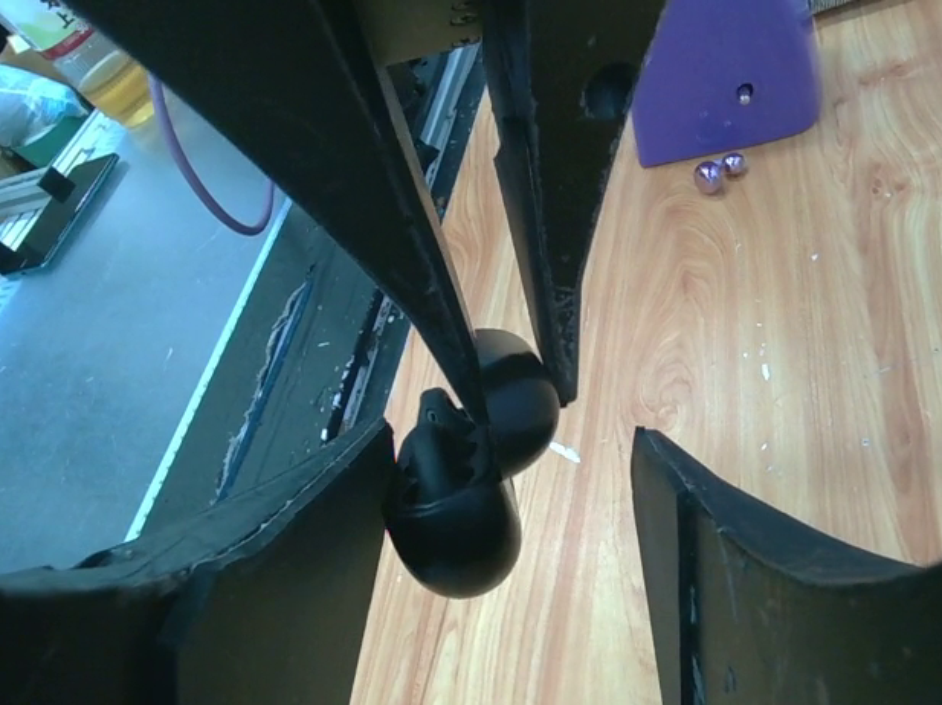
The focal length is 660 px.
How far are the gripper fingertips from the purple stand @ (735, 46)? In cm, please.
about 29.0 centimeters
